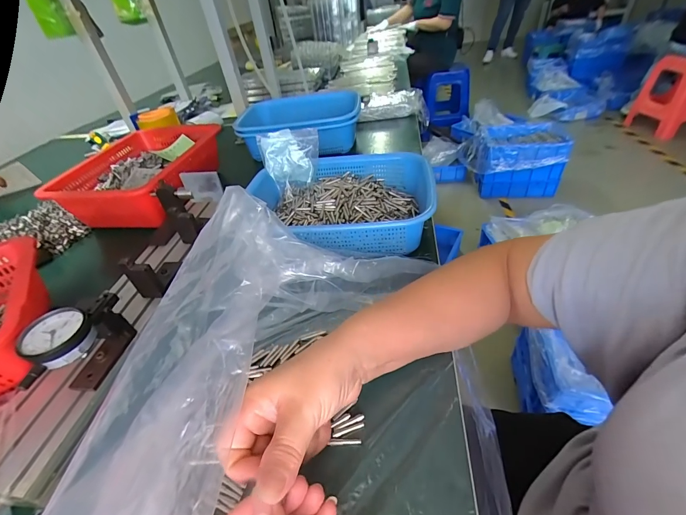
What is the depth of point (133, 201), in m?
0.63
